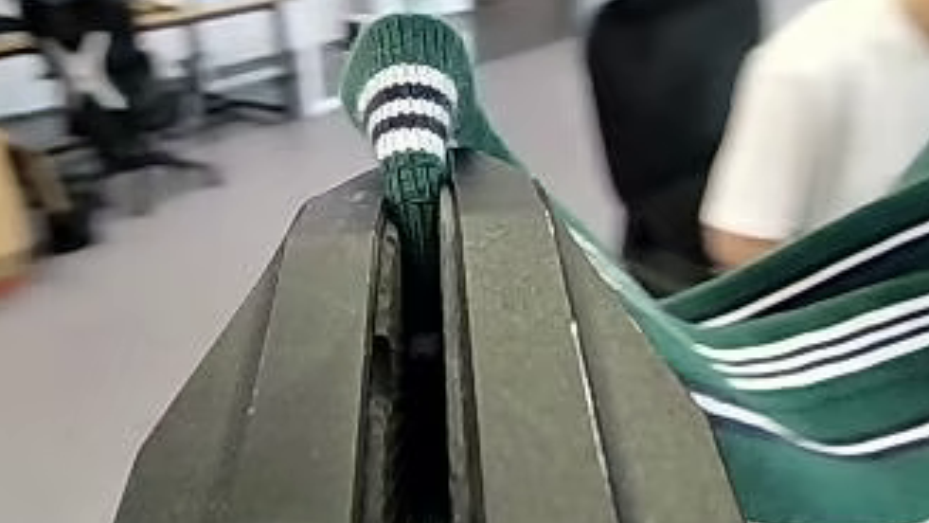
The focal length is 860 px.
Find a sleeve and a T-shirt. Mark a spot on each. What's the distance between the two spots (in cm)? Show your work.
Sleeve: pixel (759, 191), depth ~ 104.0 cm
T-shirt: pixel (848, 89), depth ~ 98.5 cm
Offset across the image ~ 14.1 cm
Depth offset = 104.0 - 98.5 = 5.5 cm
Total distance = sqrt(offset across the image**2 + depth offset**2) = sqrt(14.1**2 + 5.5**2) = 15.1 cm
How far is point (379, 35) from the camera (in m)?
0.105
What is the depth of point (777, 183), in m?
1.029
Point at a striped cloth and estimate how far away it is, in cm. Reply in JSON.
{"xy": [879, 368], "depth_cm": 12.4}
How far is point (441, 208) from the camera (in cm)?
8.2
